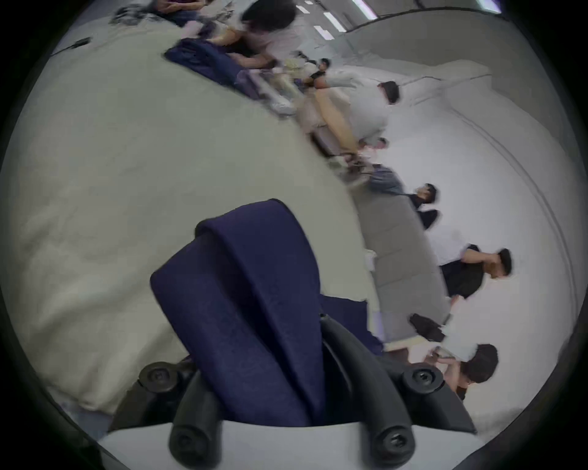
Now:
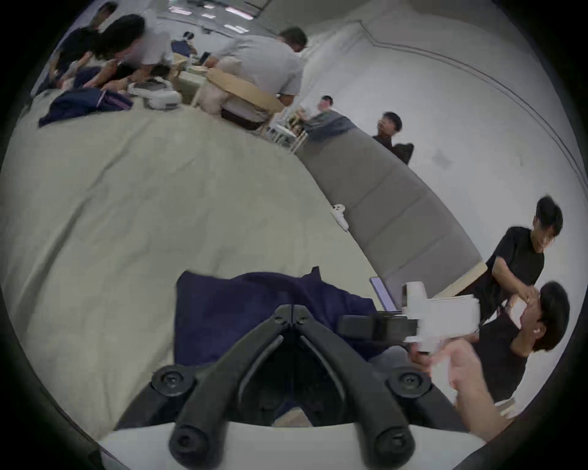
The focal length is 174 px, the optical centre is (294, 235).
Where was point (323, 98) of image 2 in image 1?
[379, 139]
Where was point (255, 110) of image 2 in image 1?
[338, 146]
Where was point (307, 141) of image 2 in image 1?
[365, 187]
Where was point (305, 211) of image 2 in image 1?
[354, 251]
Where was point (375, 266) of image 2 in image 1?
[380, 305]
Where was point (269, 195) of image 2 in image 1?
[340, 234]
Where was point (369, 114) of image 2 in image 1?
[414, 170]
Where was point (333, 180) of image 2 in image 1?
[373, 229]
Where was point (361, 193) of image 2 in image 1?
[390, 250]
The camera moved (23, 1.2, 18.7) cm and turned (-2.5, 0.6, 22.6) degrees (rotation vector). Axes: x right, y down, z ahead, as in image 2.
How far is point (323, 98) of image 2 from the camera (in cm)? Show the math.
In image 1: (379, 139)
Lens distortion: too large to triangulate
Depth by eye ≈ 234.8 cm
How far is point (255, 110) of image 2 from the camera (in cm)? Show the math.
In image 1: (338, 146)
Lens distortion: too large to triangulate
Depth by eye ≈ 82.0 cm
